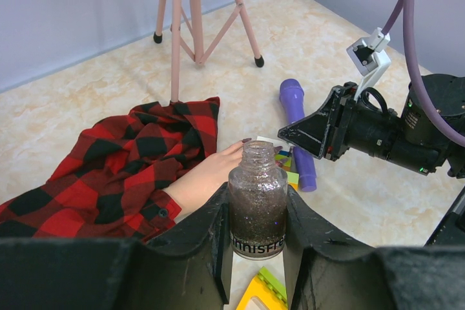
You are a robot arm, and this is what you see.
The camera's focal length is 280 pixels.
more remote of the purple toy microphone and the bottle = The purple toy microphone.
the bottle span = 4.8 cm.
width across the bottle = 2.2 cm.
